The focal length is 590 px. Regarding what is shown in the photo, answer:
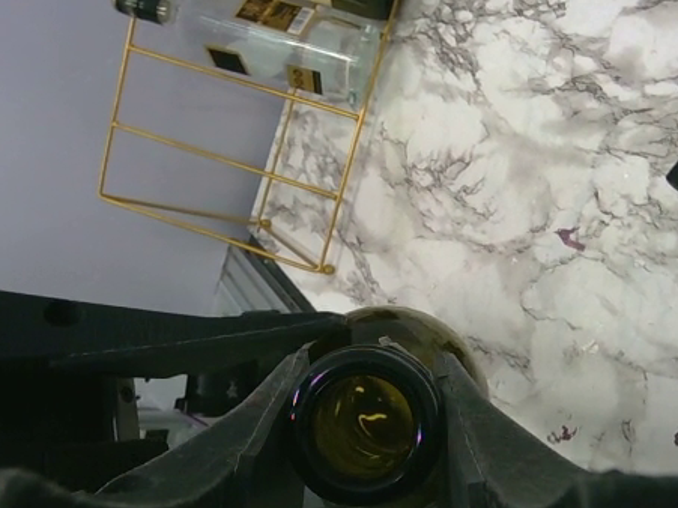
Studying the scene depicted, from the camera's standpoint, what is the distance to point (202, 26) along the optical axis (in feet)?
1.995

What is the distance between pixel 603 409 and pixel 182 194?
651 millimetres

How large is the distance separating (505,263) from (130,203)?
0.554 meters

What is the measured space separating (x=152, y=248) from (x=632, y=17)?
0.681 meters

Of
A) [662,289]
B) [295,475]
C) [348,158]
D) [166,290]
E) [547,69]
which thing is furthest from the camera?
[166,290]

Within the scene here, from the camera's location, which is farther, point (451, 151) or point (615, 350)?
point (451, 151)

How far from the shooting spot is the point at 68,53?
724mm

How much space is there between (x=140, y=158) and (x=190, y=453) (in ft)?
2.545

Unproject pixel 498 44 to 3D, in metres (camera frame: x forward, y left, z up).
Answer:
(0.480, -0.131, 0.172)

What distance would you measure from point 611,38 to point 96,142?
0.619m

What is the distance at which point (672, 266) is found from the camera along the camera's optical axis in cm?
32.9

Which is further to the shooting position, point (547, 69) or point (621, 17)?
point (547, 69)

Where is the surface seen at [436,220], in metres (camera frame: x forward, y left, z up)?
(0.518, -0.087, 0.030)

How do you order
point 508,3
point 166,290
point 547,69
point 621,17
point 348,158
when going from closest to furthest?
point 621,17 → point 547,69 → point 508,3 → point 348,158 → point 166,290

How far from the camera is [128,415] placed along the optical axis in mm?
214

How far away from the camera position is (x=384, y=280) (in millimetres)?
573

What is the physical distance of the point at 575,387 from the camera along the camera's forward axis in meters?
0.374

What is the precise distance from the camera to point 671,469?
1.021ft

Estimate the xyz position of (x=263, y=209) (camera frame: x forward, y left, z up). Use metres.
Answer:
(0.831, 0.101, 0.060)

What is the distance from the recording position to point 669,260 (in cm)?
33.0

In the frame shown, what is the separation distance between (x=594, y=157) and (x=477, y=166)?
11.4 cm

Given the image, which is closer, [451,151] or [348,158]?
[451,151]

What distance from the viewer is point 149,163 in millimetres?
813
